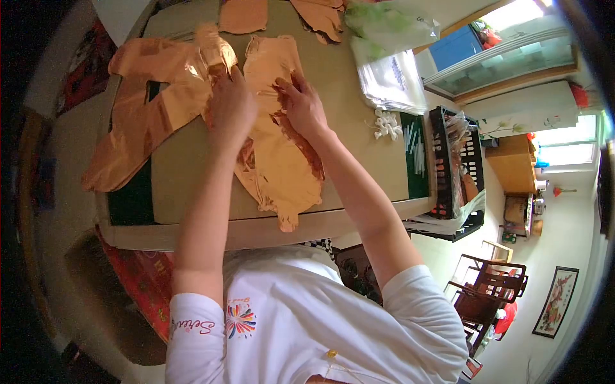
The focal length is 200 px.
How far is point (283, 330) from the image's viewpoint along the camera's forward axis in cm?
21.4

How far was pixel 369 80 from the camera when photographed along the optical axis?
422 mm

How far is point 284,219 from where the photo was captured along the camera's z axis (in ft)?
1.218

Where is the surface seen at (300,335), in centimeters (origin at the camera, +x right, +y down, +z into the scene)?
(-1.7, 19.4, 21.0)

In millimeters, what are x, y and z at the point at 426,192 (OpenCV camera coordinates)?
(338, 5, 514)

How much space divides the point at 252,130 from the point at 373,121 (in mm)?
295

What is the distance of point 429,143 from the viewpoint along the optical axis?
0.523 m

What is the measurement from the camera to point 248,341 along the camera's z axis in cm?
17.5

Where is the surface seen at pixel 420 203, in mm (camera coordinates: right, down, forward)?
(317, 39, 518)

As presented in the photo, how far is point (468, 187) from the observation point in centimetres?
65.2

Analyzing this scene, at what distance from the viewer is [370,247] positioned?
1.013 feet

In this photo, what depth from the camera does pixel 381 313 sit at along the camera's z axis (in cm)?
21.9

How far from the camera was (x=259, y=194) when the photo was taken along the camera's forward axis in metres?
0.354
